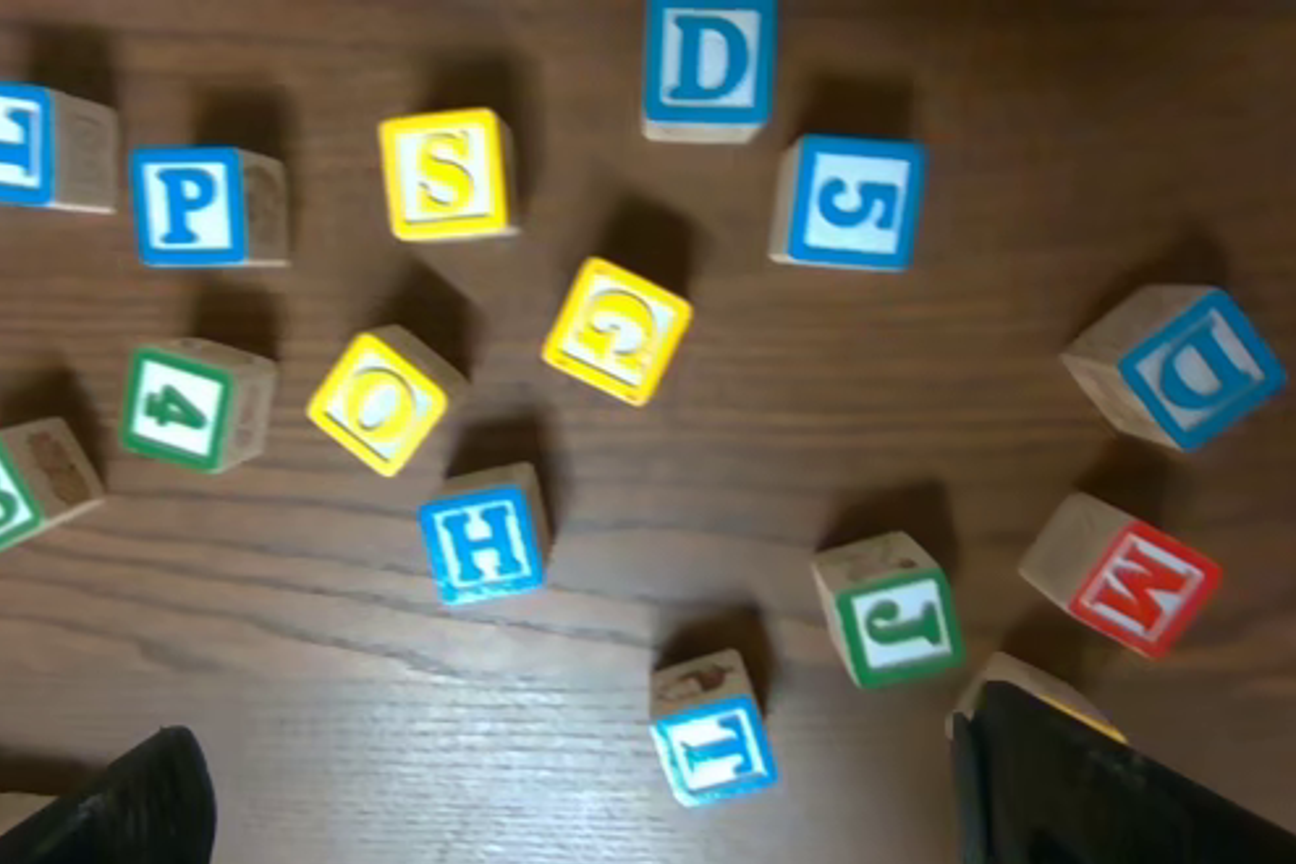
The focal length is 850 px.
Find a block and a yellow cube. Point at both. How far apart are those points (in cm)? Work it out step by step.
Block: at (1176, 367), depth ≈ 21.0 cm
Yellow cube: at (624, 320), depth ≈ 22.0 cm
Gap in the image plane ≈ 13.8 cm
Depth gap = 22.0 - 21.0 = 1.0 cm
Distance = √(gap in the image plane² + depth gap²) = √(13.8² + 1.0²) = 13.8 cm
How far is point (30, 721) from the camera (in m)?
0.298
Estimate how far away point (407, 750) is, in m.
0.287
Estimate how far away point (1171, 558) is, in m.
0.220
